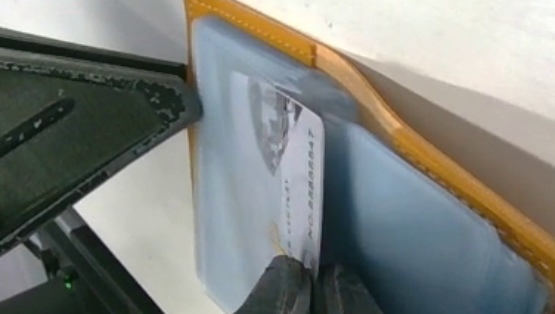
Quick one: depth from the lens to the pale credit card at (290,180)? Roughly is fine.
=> about 6 in
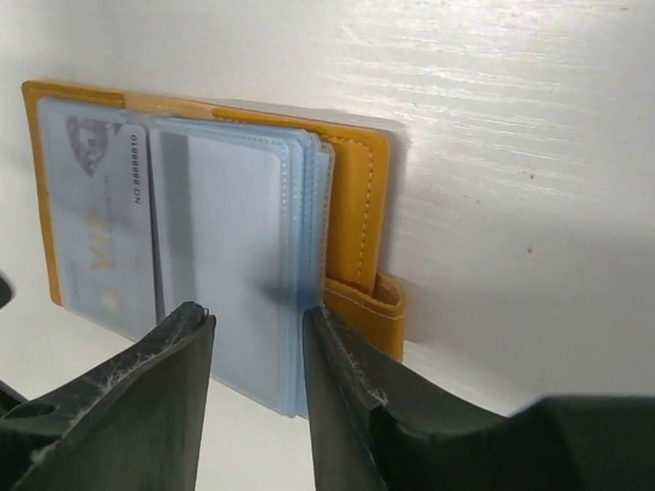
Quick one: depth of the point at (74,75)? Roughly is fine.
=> about 8 in
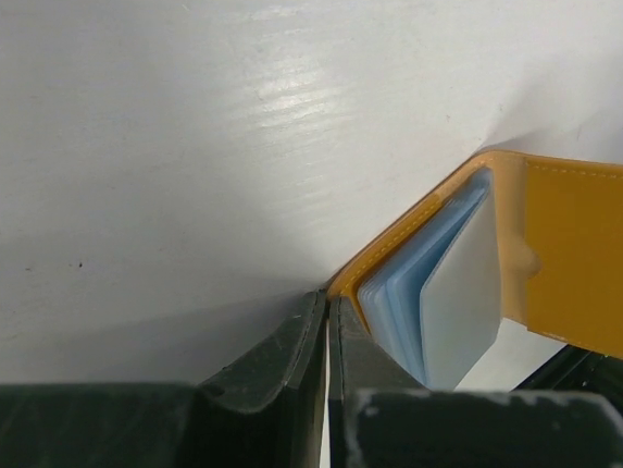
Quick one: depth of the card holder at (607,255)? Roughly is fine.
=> about 6 in
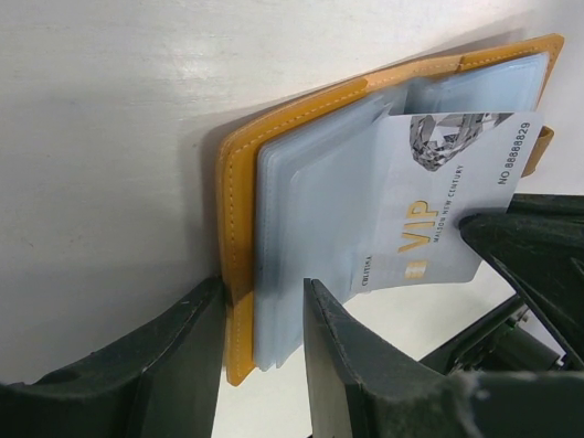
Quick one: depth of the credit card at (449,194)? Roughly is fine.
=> about 7 in
